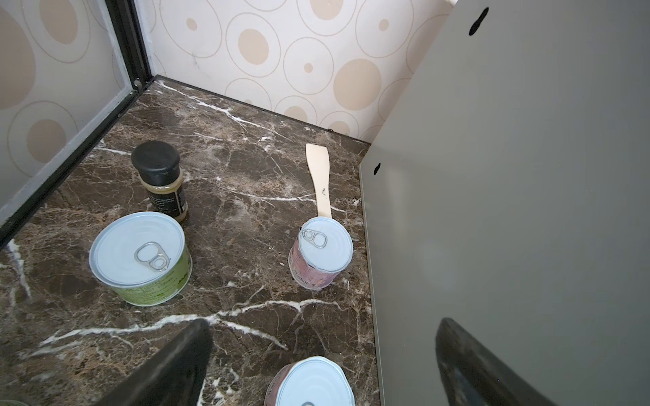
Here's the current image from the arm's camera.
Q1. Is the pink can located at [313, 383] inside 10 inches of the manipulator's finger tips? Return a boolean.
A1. true

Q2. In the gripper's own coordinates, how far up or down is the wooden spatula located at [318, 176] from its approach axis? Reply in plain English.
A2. Move the gripper 2.6 inches down.

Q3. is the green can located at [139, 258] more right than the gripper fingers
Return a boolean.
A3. false

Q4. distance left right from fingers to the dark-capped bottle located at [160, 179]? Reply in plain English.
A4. It's 6.5 inches to the left.

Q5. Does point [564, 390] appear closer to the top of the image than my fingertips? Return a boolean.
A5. False.

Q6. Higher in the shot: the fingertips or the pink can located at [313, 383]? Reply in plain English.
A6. In the shot, the fingertips appear higher than the pink can located at [313, 383].

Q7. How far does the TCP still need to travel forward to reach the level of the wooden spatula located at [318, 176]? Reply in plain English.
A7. 14.0 inches in the pointing direction.

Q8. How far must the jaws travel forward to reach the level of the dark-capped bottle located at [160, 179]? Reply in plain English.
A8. Still 6.4 inches.

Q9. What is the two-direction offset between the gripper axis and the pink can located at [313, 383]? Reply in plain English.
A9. It's 0.2 inches to the left and 5.7 inches down in the gripper's frame.

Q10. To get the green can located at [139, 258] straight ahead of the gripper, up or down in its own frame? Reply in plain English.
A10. You'd move down.

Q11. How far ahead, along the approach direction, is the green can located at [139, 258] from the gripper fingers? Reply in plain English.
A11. Around 4.5 inches to go.

